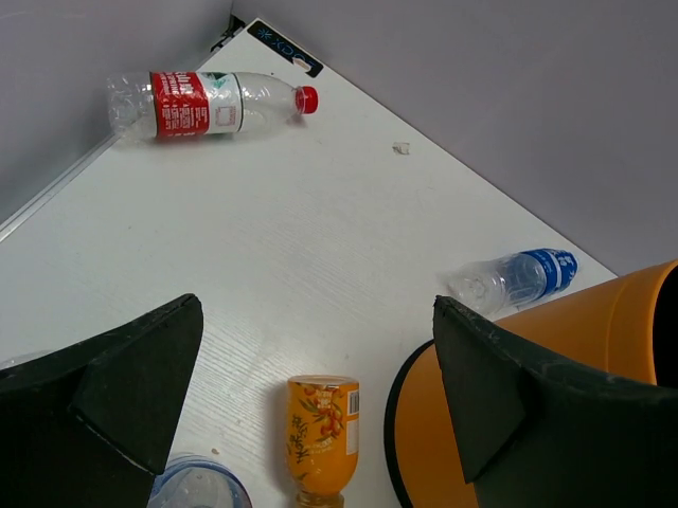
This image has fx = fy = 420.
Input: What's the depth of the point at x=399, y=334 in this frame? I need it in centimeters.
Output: Approximately 46.1 cm
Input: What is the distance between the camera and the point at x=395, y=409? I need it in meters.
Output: Approximately 0.421 m
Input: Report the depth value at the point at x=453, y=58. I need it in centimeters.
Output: Approximately 50.9 cm
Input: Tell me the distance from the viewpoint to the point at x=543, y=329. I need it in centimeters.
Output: Approximately 28.9 cm
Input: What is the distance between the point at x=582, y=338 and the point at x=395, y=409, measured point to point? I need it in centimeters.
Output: Approximately 21.8 cm
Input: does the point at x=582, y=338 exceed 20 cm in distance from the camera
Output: Yes
